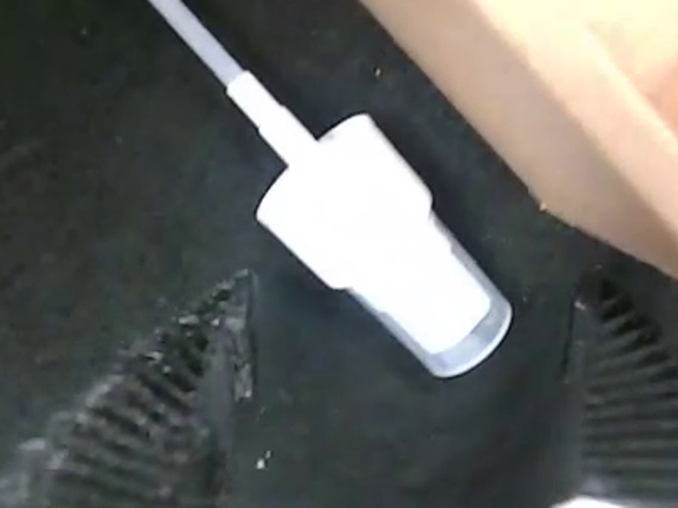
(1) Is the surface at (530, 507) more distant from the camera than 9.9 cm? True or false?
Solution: true
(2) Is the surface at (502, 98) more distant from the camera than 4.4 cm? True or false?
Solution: true
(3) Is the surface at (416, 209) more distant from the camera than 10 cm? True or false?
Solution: true
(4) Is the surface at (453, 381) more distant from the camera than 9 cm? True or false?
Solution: true
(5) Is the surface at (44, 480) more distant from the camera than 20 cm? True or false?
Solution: false
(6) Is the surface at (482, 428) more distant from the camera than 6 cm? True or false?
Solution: true
